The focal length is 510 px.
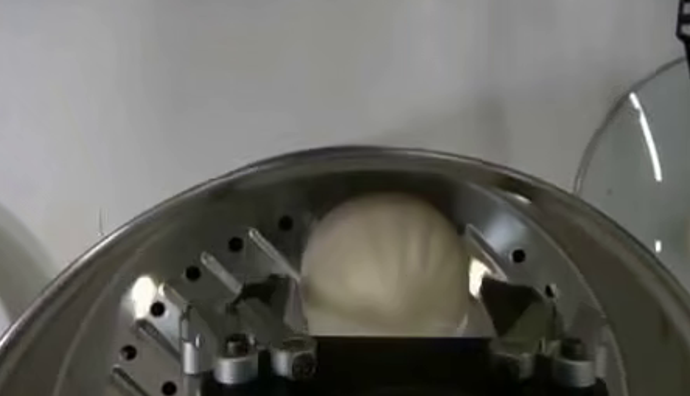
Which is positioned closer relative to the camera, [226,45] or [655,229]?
[226,45]

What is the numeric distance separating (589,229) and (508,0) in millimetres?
275

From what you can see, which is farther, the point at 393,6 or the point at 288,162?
the point at 393,6

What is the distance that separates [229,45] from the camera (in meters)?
0.370

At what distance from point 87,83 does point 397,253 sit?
278 millimetres

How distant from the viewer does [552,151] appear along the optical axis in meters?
0.400

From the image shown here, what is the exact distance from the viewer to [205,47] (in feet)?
1.210

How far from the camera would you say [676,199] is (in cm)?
40.9

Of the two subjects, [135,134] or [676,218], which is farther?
[676,218]

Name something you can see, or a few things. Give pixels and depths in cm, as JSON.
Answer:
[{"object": "soft cream-white dough bun", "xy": [384, 263], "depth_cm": 22.1}]

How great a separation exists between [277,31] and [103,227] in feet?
0.623

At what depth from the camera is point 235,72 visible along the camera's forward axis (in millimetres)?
372

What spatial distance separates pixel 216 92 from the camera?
1.221ft

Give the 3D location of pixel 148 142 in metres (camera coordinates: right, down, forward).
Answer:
(-0.142, -0.041, 0.370)

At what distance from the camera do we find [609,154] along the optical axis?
40.2 centimetres

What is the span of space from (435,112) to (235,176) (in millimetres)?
255

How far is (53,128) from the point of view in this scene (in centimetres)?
36.4

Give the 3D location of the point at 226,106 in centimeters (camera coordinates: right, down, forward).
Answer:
(-8.7, -6.8, 37.4)
